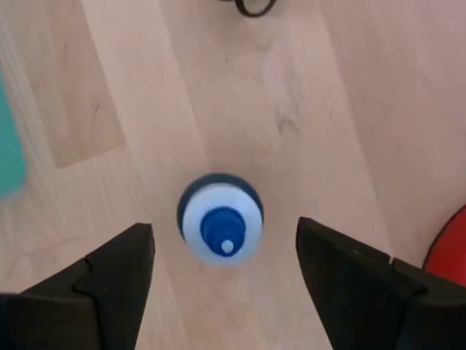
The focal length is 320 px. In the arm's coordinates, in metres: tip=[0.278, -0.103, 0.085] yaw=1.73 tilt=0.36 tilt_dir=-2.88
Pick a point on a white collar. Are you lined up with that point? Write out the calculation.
White collar: pixel (194, 225)
Where the gripper would land: (226, 230)
Gap right in the picture: about -0.011 m
Gap up in the picture: about 0.003 m
Picture right, in the arm's axes = (cos(yaw), sin(yaw)) = (cos(1.73), sin(1.73)) = (-0.159, 0.987)
Picture up, in the arm's axes = (-sin(yaw), cos(yaw)) = (-0.987, -0.159)
Move = gap right * picture right + gap up * picture up = -0.011 * (-0.159, 0.987) + 0.003 * (-0.987, -0.159) = (-0.001, -0.011) m
Goal = tip + move = (0.278, -0.103) + (-0.001, -0.011) = (0.277, -0.114) m
Distance to move = sqrt((-0.001)^2 + (-0.011)^2) = 0.011 m
Lined up (within 0.02 m)? 0.011 < 0.02, so yes
